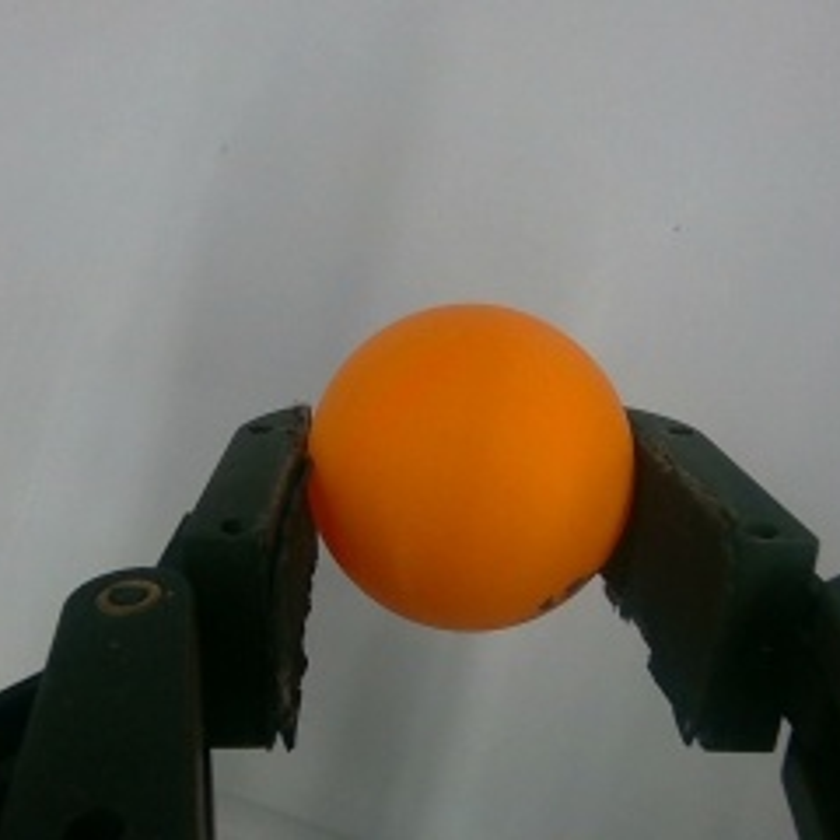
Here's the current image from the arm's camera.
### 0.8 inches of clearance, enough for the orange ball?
No.

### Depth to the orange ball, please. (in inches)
2.9

